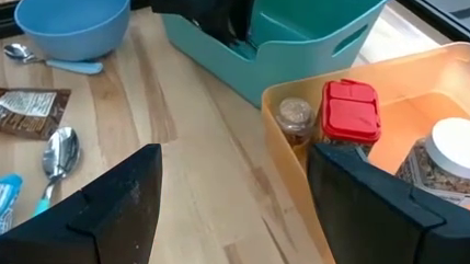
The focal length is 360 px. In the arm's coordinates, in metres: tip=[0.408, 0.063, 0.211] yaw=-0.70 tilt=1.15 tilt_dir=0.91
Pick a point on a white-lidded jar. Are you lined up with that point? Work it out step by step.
White-lidded jar: at (455, 158)
Going straight down, the gripper lands: below the image
Error right in the image ≈ 0.146 m
Error up in the image ≈ 0.078 m
Image right, in the arm's axes = (cos(yaw), sin(yaw)) = (cos(-0.70), sin(-0.70)) = (0.765, -0.644)
Image up, in the arm's axes = (-sin(yaw), cos(yaw)) = (0.644, 0.765)
Move = error right × image right + error up × image up = 0.146 × (0.765, -0.644) + 0.078 × (0.644, 0.765) = (0.162, -0.034) m
Goal = tip + move = (0.408, 0.063) + (0.162, -0.034) = (0.570, 0.029) m
Distance to move = √(0.162² + (-0.034)²) = 0.166 m
Lined up (within 0.02 m)? 0.166 ≥ 0.02, so no
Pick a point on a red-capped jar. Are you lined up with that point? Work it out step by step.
Red-capped jar: at (347, 114)
Going straight down, the gripper lands: below the image
Error right in the image ≈ 0.095 m
Error up in the image ≈ 0.142 m
Image right, in the arm's axes = (cos(yaw), sin(yaw)) = (cos(-0.70), sin(-0.70)) = (0.765, -0.644)
Image up, in the arm's axes = (-sin(yaw), cos(yaw)) = (0.644, 0.765)
Move = error right × image right + error up × image up = 0.095 × (0.765, -0.644) + 0.142 × (0.644, 0.765) = (0.164, 0.047) m
Goal = tip + move = (0.408, 0.063) + (0.164, 0.047) = (0.572, 0.110) m
Distance to move = √(0.164² + 0.047²) = 0.171 m
Lined up (within 0.02 m)? 0.171 ≥ 0.02, so no
